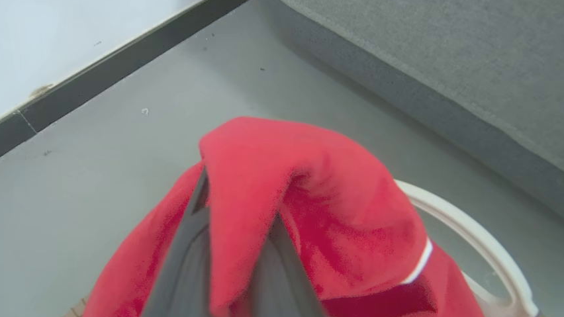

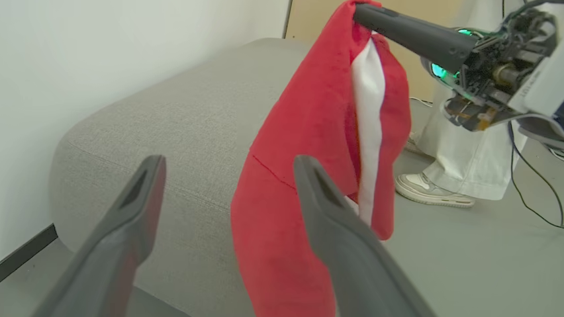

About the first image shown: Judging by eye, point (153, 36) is 0.421 metres from the camera.
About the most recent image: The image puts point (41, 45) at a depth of 0.495 metres.
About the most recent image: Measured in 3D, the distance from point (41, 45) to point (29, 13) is 0.060 metres.
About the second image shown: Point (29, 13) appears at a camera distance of 0.451 metres.
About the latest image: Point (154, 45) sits 0.795 metres from the camera.
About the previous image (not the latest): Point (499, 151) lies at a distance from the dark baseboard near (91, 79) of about 0.469 metres.
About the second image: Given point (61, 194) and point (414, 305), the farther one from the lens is point (61, 194).
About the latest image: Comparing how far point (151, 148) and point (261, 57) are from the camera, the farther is point (261, 57).
